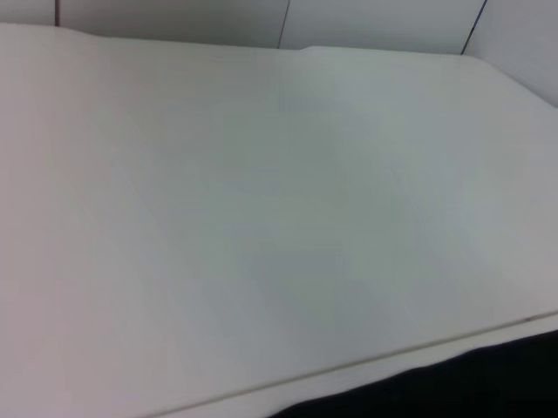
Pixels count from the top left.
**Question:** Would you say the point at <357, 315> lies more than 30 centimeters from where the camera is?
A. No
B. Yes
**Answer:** B.

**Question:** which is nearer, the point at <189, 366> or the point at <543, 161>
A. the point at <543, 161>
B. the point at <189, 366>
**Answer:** B.

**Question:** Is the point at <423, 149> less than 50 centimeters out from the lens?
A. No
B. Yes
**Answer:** A.

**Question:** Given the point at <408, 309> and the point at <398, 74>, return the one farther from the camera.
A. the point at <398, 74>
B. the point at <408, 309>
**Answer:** A.

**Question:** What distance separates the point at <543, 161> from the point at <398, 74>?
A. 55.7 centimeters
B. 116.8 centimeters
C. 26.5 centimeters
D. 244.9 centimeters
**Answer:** C.

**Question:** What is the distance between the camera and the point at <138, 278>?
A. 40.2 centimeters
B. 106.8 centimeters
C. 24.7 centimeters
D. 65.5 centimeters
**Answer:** A.

